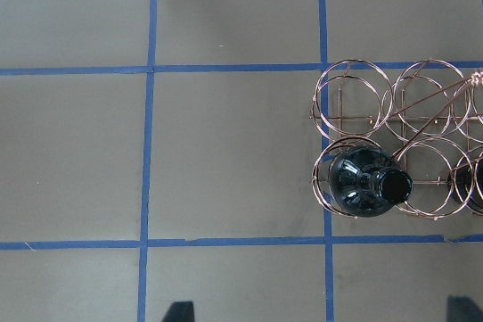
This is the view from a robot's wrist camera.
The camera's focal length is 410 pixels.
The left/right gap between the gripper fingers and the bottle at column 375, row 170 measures 0.058 metres to the right.
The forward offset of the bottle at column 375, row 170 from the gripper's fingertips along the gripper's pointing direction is 0.176 metres.
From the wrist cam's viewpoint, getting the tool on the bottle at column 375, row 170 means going up.
